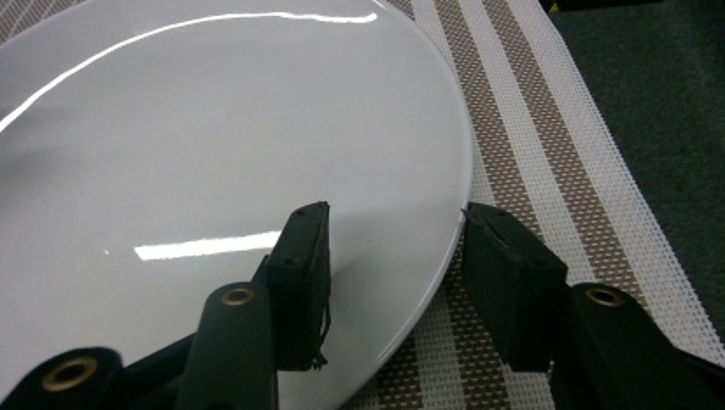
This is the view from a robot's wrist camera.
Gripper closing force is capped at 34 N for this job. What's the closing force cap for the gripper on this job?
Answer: 34 N
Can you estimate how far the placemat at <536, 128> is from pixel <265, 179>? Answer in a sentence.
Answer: They're about 10.3 centimeters apart.
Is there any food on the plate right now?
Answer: No, the plate is empty.
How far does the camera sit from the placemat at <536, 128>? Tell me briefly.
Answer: About 14.4 centimeters from the camera.
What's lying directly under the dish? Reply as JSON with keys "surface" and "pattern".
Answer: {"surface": "woven placemat", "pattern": "stripes"}
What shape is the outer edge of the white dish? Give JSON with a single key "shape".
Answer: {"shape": "round"}
